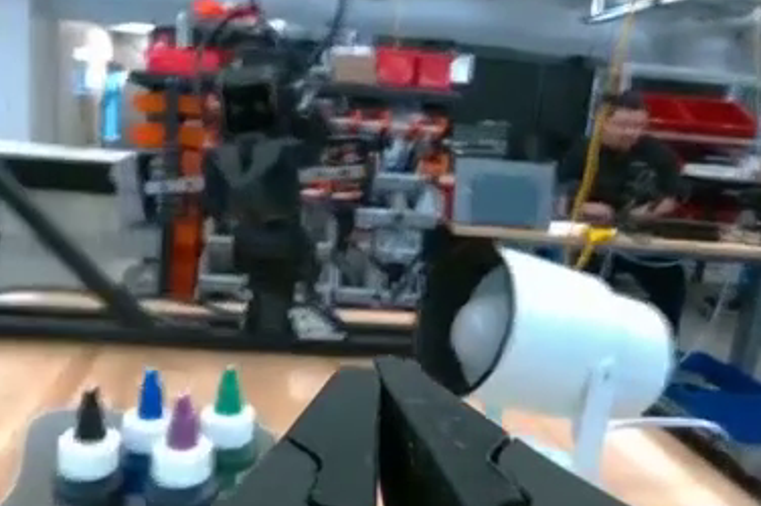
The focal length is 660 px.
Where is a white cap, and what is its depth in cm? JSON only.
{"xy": [86, 458], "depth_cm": 29.2}
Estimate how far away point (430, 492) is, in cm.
7.4
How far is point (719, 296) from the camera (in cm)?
349.5
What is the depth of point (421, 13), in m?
4.780
